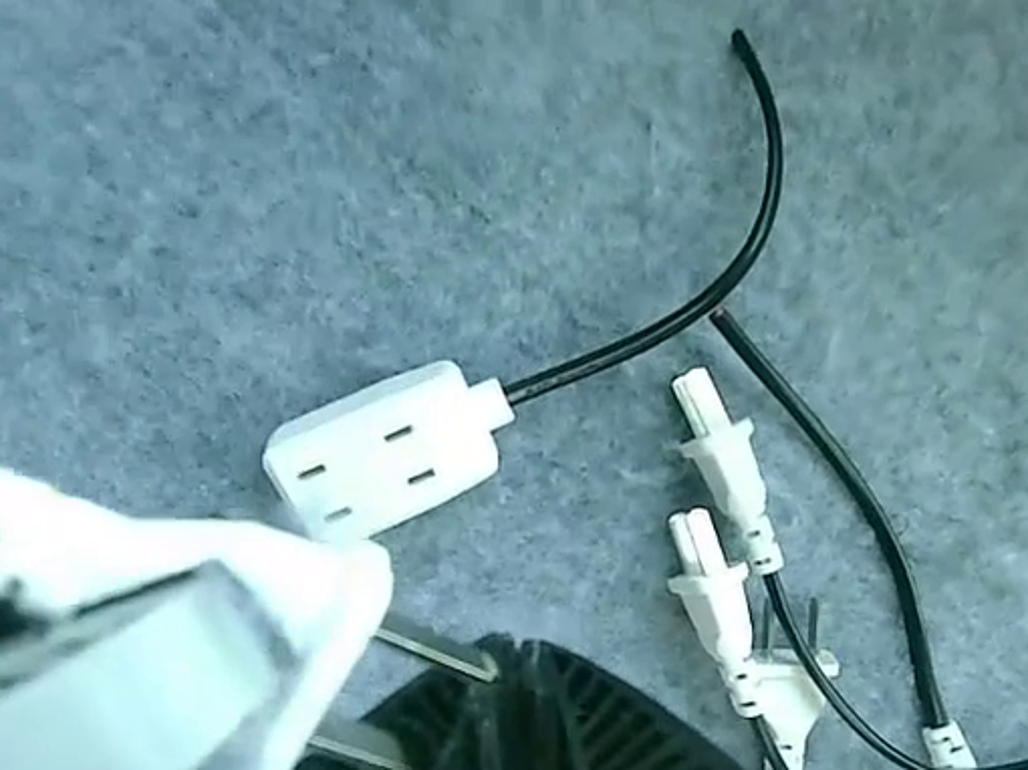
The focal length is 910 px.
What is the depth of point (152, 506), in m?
0.234
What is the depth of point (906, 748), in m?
0.250
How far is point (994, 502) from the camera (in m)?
0.248
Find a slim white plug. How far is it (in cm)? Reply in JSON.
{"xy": [720, 454], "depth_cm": 22.8}
